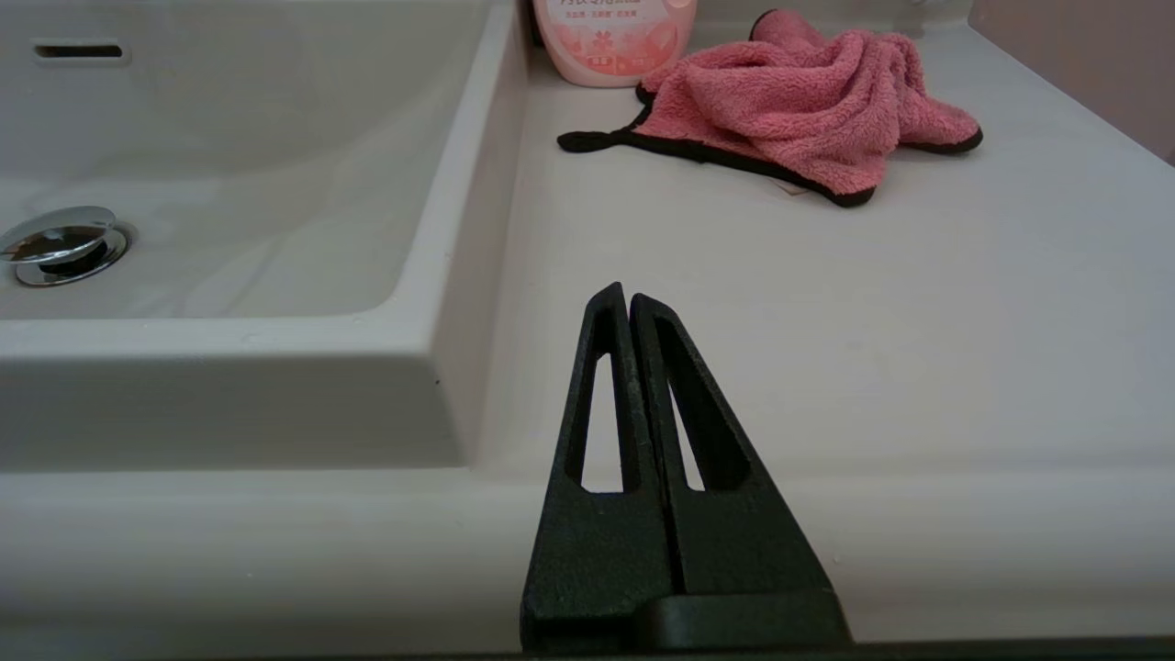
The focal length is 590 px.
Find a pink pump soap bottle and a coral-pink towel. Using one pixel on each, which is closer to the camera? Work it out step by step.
Pink pump soap bottle: at (613, 37), depth: about 38.2 cm
Coral-pink towel: at (800, 101), depth: about 29.8 cm
Comparison: 29.8 < 38.2
Closer to the camera: coral-pink towel
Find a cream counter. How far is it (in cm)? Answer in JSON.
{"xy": [826, 302], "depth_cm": 25.2}
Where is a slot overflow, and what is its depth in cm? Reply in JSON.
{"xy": [79, 51], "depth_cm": 39.8}
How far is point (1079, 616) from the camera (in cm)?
17.7
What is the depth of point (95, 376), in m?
0.161
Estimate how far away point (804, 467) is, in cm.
19.6
